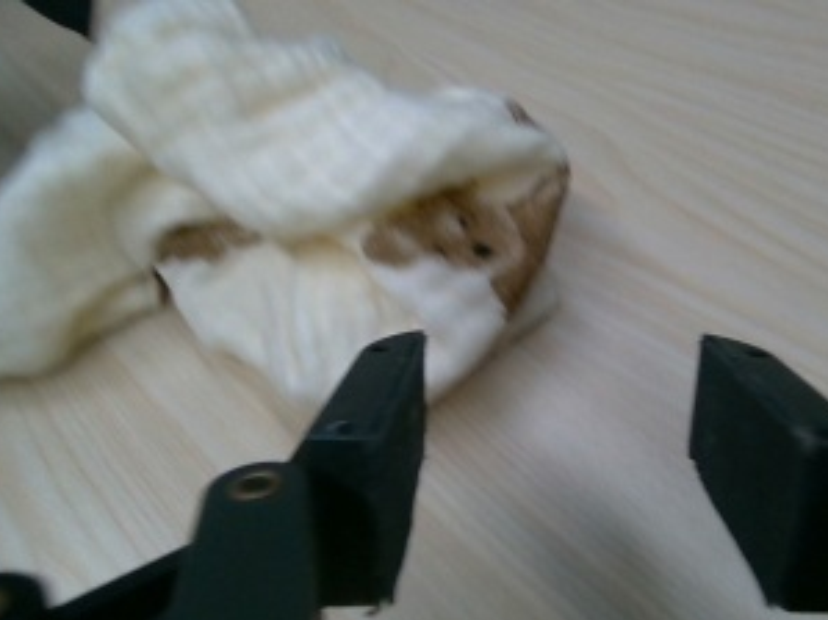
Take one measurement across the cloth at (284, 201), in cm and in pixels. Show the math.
Actual size ≈ 14.0 cm
Edge pixels: (3, 182), (555, 221)
Apparent size = √((555 − 3)² + (221 − 182)²) = 553 px
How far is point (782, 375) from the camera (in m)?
0.081
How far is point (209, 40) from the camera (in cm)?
12.8
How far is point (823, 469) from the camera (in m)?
0.066
